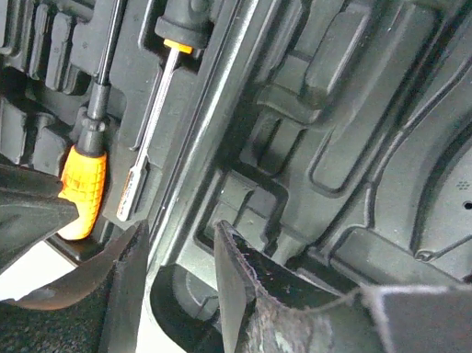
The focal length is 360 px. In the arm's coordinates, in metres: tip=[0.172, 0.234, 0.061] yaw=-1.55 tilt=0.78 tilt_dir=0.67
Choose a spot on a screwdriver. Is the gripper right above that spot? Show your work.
Screwdriver: pixel (84, 171)
Where the gripper would land: (212, 208)
Offset right in the image ≈ -0.081 m
Offset up in the image ≈ 0.009 m
Image right, in the arm's axes = (cos(yaw), sin(yaw)) = (cos(-1.55), sin(-1.55)) = (0.021, -1.000)
Image up, in the arm's axes = (-sin(yaw), cos(yaw)) = (1.000, 0.021)
Move = offset right * image right + offset up * image up = -0.081 * (0.021, -1.000) + 0.009 * (1.000, 0.021) = (0.007, 0.081) m
Goal = tip + move = (0.172, 0.234) + (0.007, 0.081) = (0.179, 0.315) m
Distance to move = sqrt(0.007^2 + 0.081^2) = 0.081 m
Lined up (within 0.02 m)? 0.081 >= 0.02, so no
